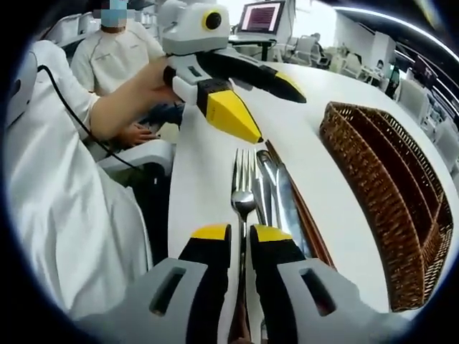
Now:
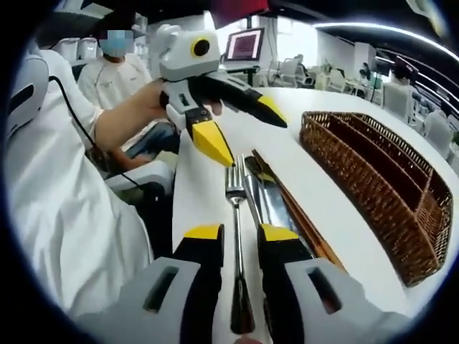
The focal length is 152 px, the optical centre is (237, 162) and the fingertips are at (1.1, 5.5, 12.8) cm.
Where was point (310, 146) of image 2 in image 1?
[332, 144]
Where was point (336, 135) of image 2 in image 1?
[363, 138]
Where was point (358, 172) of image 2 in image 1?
[378, 185]
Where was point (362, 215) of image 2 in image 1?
[374, 236]
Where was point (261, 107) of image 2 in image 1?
[279, 83]
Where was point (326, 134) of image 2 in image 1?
[353, 135]
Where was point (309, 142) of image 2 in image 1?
[331, 139]
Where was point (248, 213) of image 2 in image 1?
[254, 216]
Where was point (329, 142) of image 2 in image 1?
[356, 145]
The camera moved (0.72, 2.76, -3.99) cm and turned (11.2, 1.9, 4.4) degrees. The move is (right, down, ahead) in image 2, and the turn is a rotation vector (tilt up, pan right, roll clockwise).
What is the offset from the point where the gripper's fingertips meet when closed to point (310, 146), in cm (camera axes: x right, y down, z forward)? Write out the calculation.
Match in image 1: (332, 144)
Lens distortion: too large to triangulate
Depth by eye ≈ 24.2 cm
Right of the camera ≈ 12.7 cm
Down from the camera ≈ -2.7 cm
Offset = (right, down, depth) − fingertips = (12.7, -2.7, 24.2) − (1.1, 5.5, 12.8) = (11.6, -8.2, 11.4) cm
If I closed now, would that point be between the fingertips? no
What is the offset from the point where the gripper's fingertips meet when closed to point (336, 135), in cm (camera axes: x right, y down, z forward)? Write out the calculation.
Match in image 1: (363, 138)
Lens distortion: too large to triangulate
Depth by eye ≈ 26.2 cm
Right of the camera ≈ 20.3 cm
Down from the camera ≈ -5.4 cm
Offset = (right, down, depth) − fingertips = (20.3, -5.4, 26.2) − (1.1, 5.5, 12.8) = (19.2, -10.9, 13.4) cm
If I closed now, would that point be between the fingertips? no
